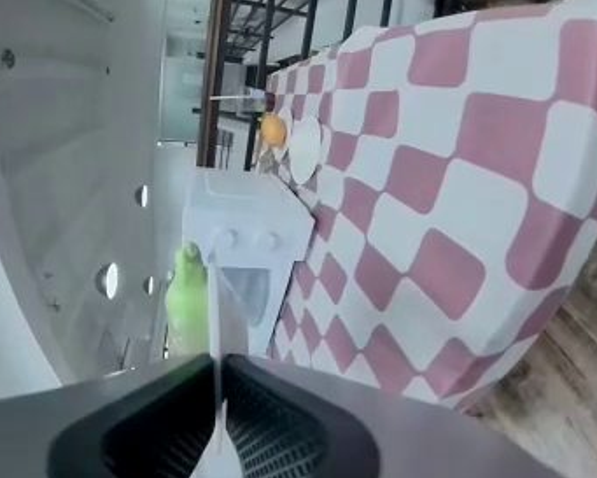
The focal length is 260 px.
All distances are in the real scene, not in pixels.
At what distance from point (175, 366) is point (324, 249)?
0.411 m

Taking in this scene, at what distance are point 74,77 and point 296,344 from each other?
14.062 ft

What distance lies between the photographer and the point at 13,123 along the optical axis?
150.8 cm

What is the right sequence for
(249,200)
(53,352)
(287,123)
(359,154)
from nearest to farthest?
1. (359,154)
2. (249,200)
3. (287,123)
4. (53,352)

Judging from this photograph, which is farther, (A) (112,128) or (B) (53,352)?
(A) (112,128)

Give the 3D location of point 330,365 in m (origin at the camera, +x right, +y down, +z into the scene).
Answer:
(0.059, 0.211, 0.436)

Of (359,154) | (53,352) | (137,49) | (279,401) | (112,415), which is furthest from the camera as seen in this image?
(137,49)

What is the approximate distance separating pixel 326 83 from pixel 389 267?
1.199 feet

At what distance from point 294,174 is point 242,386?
21.62 inches

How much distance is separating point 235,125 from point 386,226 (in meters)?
5.055

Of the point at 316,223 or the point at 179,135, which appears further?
the point at 179,135

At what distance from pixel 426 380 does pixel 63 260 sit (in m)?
4.339

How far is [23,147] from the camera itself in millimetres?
1757

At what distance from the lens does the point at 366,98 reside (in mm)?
367

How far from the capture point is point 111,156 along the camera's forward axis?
3.991 meters

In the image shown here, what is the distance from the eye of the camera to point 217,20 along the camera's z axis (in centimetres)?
78.1

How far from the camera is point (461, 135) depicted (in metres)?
0.236

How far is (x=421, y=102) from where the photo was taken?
0.277 metres

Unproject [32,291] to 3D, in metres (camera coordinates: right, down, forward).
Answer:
(-1.756, 0.391, 1.191)

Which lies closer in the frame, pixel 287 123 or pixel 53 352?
pixel 287 123

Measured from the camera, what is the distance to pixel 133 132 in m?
4.171

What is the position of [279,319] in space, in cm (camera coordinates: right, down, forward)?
(-4.5, 20.8, 67.3)

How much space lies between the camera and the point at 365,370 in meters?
0.352
